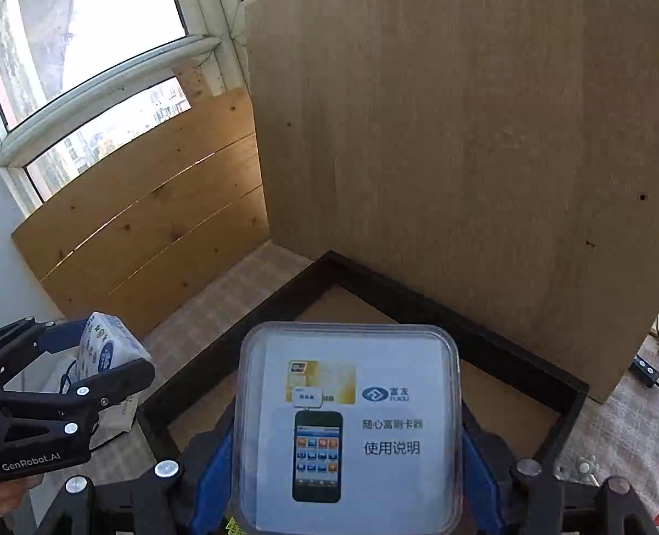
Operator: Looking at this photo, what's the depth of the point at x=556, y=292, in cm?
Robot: It's 25.5 cm away.
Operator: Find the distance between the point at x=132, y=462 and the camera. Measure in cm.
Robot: The depth is 31.5 cm.
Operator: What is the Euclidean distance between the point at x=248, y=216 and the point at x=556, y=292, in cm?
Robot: I'd say 48.3 cm.
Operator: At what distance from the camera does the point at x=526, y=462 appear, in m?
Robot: Close to 0.066 m.
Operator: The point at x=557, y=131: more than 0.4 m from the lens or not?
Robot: No
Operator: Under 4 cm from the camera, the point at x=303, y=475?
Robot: No
